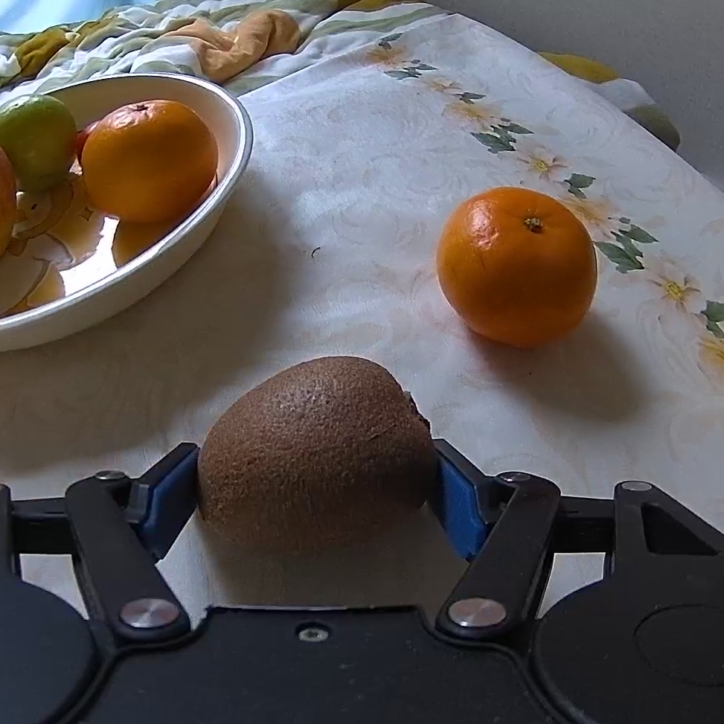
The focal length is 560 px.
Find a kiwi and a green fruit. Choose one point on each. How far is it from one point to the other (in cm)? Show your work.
Kiwi: at (323, 453), depth: about 11.7 cm
Green fruit: at (34, 131), depth: about 22.7 cm
Offset across the image: about 17.9 cm
Depth offset = 22.7 - 11.7 = 11.0 cm
Straight-line distance = sqrt(offset across the image^2 + depth offset^2) = sqrt(17.9^2 + 11.0^2) = 21.0 cm
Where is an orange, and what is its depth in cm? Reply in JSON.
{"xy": [518, 268], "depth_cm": 16.2}
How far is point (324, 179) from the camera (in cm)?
25.4
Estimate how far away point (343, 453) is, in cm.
11.7
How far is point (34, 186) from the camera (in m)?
0.240
